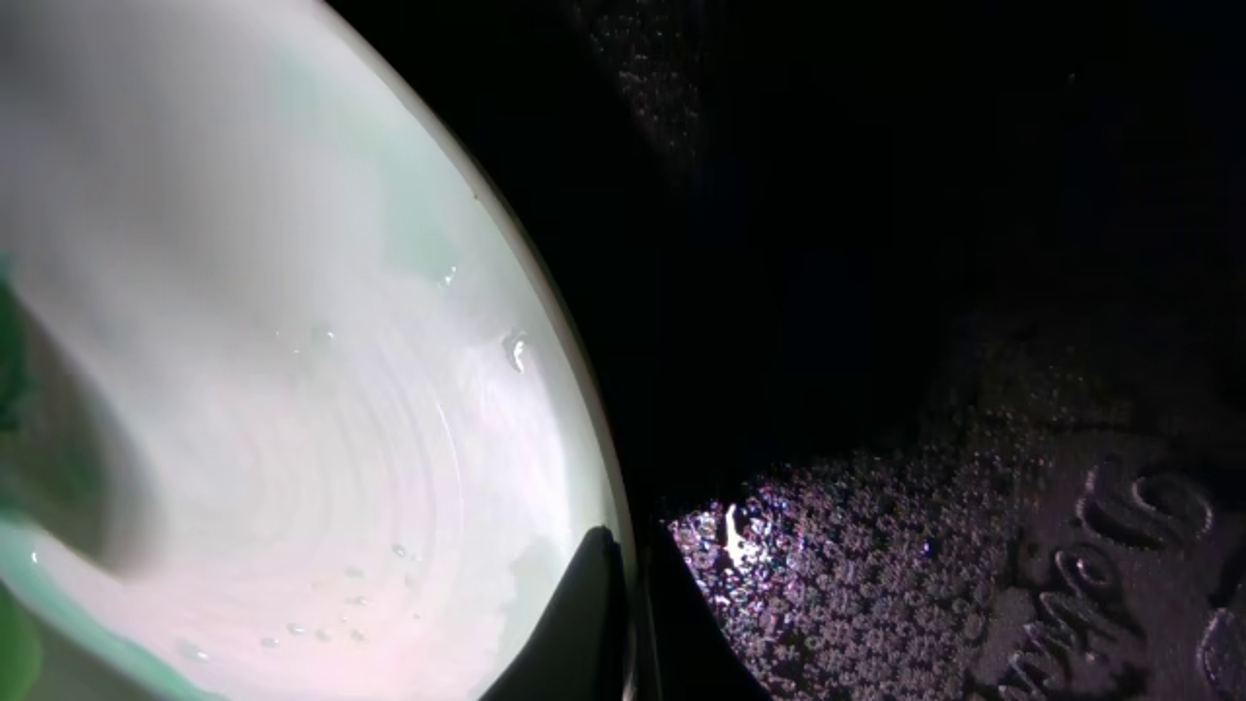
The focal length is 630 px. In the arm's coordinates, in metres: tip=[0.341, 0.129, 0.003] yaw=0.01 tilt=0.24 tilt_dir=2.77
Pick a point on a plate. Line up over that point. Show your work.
Plate: pixel (294, 392)
Where the gripper would land: (630, 539)
Gap right in the picture ≈ -0.062 m
Gap up in the picture ≈ 0.020 m
Picture right, in the arm's axes = (cos(yaw), sin(yaw)) = (cos(0.01), sin(0.01)) = (1.000, 0.010)
Picture up, in the arm's axes = (-sin(yaw), cos(yaw)) = (-0.010, 1.000)
Move = gap right · picture right + gap up · picture up = -0.062 · (1.000, 0.010) + 0.020 · (-0.010, 1.000) = (-0.062, 0.019) m
Target = tip + move = (0.341, 0.129) + (-0.062, 0.019) = (0.279, 0.148) m
Length of the move = √((-0.062)² + 0.019²) = 0.065 m
Already lined up (within 0.02 m)? 0.065 ≥ 0.02, so no
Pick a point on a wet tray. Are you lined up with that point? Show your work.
Wet tray: pixel (935, 392)
Where the gripper would land: (630, 539)
Gap right in the picture ≈ 0.040 m
Gap up in the picture ≈ 0.033 m
Picture right, in the arm's axes = (cos(yaw), sin(yaw)) = (cos(0.01), sin(0.01)) = (1.000, 0.010)
Picture up, in the arm's axes = (-sin(yaw), cos(yaw)) = (-0.010, 1.000)
Move = gap right · picture right + gap up · picture up = 0.040 · (1.000, 0.010) + 0.033 · (-0.010, 1.000) = (0.040, 0.033) m
Target = tip + move = (0.341, 0.129) + (0.040, 0.033) = (0.381, 0.162) m
Length of the move = √(0.040² + 0.033²) = 0.052 m
Lined up (within 0.02 m)? 0.052 ≥ 0.02, so no
